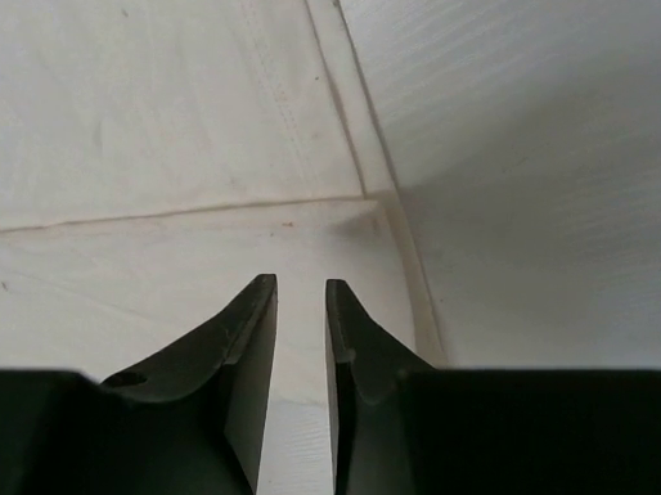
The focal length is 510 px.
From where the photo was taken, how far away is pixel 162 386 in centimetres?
7.1

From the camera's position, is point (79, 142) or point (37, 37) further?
point (79, 142)

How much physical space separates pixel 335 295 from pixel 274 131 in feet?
0.227

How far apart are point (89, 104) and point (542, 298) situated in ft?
0.595

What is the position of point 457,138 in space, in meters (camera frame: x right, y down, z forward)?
(0.039, -0.034, 0.155)

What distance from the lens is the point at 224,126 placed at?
175mm

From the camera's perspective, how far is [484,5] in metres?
0.132

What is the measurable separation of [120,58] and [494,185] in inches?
5.24

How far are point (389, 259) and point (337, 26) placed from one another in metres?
0.085

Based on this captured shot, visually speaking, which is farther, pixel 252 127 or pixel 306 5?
pixel 252 127

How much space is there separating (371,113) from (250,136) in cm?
4.4

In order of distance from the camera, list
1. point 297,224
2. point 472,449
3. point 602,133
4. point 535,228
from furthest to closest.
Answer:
point 297,224 → point 535,228 → point 602,133 → point 472,449

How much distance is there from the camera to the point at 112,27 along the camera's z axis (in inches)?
6.45

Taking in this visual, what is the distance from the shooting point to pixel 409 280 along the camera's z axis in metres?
0.193

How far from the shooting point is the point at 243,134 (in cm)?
17.4

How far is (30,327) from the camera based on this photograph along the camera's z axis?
29.1 cm

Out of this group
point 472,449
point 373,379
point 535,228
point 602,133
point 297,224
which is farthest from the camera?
point 297,224

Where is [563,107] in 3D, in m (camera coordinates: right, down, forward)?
(0.066, -0.040, 0.142)

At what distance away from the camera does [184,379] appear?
7.5 cm

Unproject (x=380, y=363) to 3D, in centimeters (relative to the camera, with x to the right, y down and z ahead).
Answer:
(0.8, 1.9, 8.5)

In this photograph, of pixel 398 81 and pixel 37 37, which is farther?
pixel 37 37

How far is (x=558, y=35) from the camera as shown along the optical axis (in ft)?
0.430

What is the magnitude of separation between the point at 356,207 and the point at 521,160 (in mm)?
57
